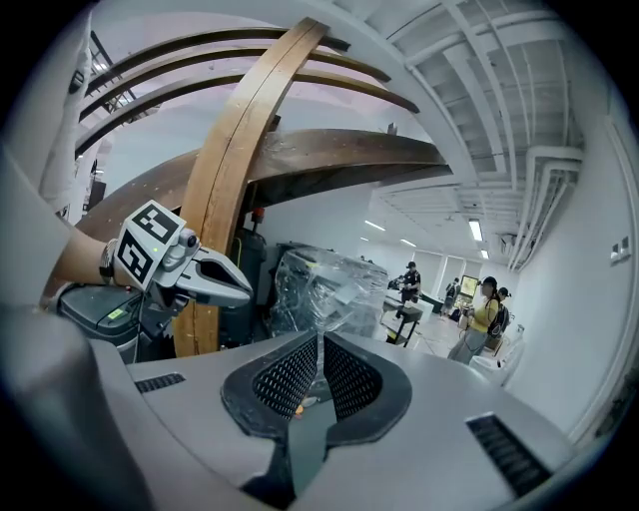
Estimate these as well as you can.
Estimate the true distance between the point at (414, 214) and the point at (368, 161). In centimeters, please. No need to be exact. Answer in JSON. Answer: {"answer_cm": 325}
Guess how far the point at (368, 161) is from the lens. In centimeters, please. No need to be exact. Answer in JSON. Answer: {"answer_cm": 74}
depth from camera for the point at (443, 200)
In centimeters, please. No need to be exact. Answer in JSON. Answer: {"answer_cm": 202}
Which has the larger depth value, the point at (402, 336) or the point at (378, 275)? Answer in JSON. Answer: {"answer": "point at (402, 336)"}
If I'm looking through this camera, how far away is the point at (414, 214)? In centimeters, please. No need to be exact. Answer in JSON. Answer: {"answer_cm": 324}
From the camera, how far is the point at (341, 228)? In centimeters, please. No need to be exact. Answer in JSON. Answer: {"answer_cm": 225}
